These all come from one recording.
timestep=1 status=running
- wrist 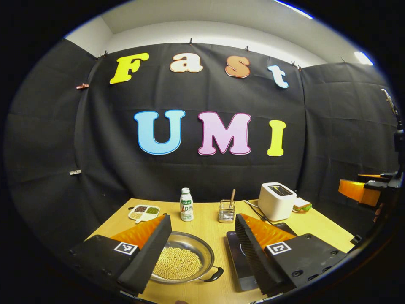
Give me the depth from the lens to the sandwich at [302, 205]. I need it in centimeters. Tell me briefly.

The depth is 54.6 cm.

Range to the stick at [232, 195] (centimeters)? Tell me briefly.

65.7 cm or so.

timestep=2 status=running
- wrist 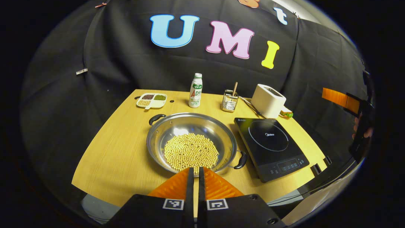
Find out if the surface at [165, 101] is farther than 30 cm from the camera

Yep

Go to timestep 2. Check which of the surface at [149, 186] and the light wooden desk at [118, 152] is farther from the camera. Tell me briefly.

The light wooden desk at [118, 152] is farther.

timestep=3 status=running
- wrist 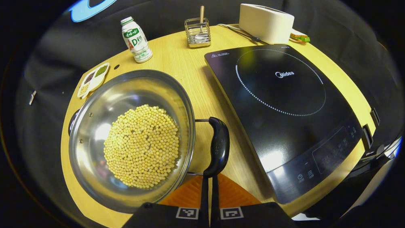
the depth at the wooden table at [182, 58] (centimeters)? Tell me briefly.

Somewhere near 35.9 cm.

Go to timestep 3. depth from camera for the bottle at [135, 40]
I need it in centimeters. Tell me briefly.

Approximately 29.7 cm.

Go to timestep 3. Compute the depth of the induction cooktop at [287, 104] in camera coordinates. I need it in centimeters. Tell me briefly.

Around 17.3 cm.

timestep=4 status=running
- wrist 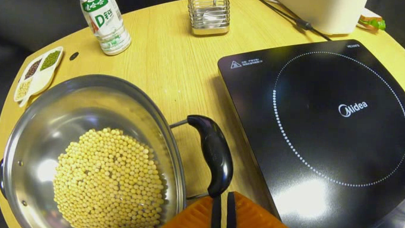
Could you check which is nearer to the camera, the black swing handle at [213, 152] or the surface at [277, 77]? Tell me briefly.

The black swing handle at [213, 152] is in front.

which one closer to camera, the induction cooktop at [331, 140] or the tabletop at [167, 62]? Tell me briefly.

I'd say the induction cooktop.

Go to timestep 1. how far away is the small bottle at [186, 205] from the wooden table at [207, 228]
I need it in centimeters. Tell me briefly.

roughly 16.4 cm

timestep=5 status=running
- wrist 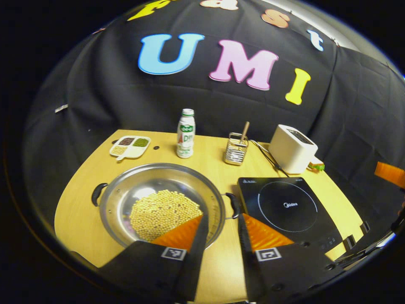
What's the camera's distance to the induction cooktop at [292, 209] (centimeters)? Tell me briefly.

26.9 cm, roughly.

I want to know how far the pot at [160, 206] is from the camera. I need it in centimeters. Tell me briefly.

31.9 cm.

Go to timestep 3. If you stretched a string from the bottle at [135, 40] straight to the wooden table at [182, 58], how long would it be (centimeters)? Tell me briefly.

Roughly 16.9 cm in a straight line.

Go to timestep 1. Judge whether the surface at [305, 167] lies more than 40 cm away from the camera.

Yep

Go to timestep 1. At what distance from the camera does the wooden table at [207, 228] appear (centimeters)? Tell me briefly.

The wooden table at [207, 228] sits about 54.4 cm away.

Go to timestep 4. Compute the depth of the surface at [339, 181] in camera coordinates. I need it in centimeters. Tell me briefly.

Roughly 13.2 cm.

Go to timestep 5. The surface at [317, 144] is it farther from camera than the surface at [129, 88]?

Yep

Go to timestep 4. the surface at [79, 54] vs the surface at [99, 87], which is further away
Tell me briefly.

That's the surface at [79, 54].

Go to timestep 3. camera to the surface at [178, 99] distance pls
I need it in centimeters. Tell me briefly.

It's roughly 19.8 cm from the lens.

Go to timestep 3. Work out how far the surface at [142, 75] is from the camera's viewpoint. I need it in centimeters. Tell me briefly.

About 22.3 cm from the camera.

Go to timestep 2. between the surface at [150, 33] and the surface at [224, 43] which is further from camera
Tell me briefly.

Looks like the surface at [224, 43].

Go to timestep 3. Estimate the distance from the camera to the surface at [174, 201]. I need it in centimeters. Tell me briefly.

7.6 cm or so.

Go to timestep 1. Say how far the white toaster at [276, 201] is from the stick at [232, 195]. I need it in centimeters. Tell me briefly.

It's about 22.8 cm.

